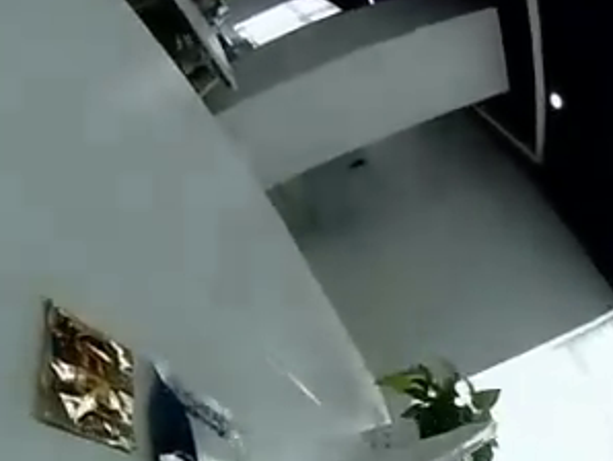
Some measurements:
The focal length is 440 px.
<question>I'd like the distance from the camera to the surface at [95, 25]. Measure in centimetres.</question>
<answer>44 cm</answer>
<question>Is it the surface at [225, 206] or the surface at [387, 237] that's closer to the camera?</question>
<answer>The surface at [225, 206]</answer>
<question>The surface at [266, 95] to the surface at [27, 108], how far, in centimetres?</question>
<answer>240 cm</answer>
